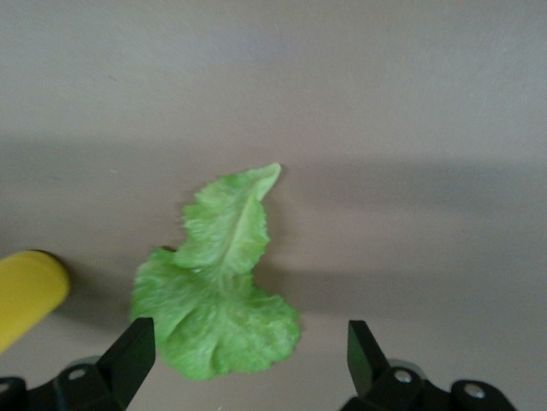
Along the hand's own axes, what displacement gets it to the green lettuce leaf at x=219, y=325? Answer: left by 0.028 m; down by 0.032 m; forward by 0.065 m
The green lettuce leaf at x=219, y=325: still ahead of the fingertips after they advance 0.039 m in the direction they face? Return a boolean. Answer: true
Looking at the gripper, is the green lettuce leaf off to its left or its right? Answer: left
